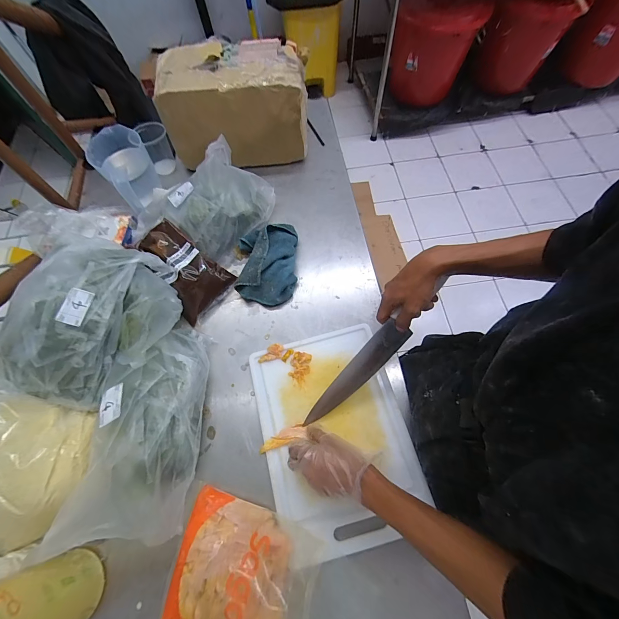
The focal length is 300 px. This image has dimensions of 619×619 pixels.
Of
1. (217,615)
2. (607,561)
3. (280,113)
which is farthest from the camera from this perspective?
(280,113)

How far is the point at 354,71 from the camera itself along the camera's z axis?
218.3 centimetres

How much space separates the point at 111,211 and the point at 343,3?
196.7 cm

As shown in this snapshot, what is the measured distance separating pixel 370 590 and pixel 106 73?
1515 millimetres

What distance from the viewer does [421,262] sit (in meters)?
0.416

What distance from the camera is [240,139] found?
0.746 m

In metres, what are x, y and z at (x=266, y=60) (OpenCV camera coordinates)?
(-0.097, -0.562, 0.672)

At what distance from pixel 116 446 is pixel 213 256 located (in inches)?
15.68

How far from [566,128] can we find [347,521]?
2.673m

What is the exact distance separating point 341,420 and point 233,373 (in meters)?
0.225

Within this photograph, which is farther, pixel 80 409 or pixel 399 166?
pixel 399 166

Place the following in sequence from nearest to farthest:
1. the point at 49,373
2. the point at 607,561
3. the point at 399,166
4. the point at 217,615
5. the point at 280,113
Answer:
the point at 607,561 → the point at 217,615 → the point at 49,373 → the point at 280,113 → the point at 399,166

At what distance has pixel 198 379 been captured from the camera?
535 mm

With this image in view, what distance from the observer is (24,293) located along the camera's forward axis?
0.520 meters

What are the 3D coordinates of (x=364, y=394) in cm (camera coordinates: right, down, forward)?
(10.0, 15.4, 54.5)

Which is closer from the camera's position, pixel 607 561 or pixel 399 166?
pixel 607 561

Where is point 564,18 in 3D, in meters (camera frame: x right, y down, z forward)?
(1.419, -1.622, 1.662)

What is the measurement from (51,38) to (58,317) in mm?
916

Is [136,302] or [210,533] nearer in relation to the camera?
[210,533]

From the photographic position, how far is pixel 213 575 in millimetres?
422

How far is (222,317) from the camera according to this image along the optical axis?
0.637 metres

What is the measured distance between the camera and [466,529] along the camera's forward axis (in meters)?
0.338

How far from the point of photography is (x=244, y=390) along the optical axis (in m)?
0.574
